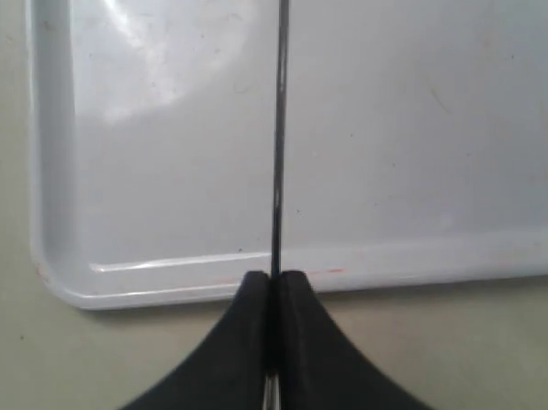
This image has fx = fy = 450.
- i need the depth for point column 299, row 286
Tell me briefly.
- About 10.6 cm.
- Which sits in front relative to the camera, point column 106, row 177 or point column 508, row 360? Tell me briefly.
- Point column 508, row 360 is nearer the lens.
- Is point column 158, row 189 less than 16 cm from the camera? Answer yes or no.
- no
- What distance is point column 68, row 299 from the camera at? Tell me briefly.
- 21.0 cm from the camera.
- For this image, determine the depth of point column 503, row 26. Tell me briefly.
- 19.9 cm or so.
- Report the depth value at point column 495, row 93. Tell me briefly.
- I'd say 19.7 cm.
